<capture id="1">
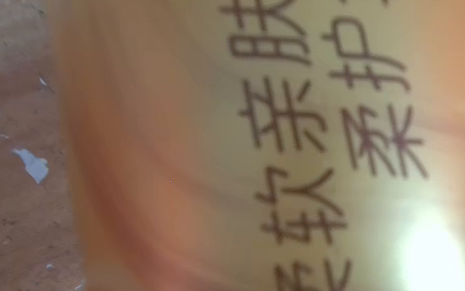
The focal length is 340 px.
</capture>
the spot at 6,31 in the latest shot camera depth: 199mm
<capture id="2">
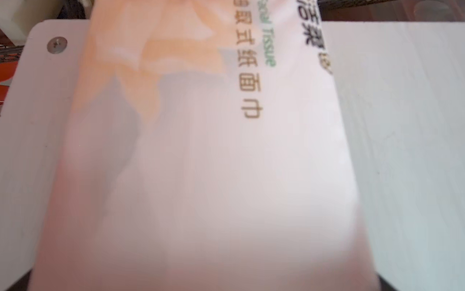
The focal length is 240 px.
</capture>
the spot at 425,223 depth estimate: 114mm
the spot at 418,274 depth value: 108mm
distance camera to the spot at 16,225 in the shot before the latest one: 195mm
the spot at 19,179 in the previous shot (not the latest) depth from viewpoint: 196mm
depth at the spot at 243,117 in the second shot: 69mm
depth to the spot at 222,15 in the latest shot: 74mm
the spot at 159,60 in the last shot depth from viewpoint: 68mm
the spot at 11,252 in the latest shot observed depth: 98mm
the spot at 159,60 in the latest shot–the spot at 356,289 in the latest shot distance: 79mm
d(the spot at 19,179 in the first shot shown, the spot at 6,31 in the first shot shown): 65mm
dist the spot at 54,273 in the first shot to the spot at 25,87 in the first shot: 81mm
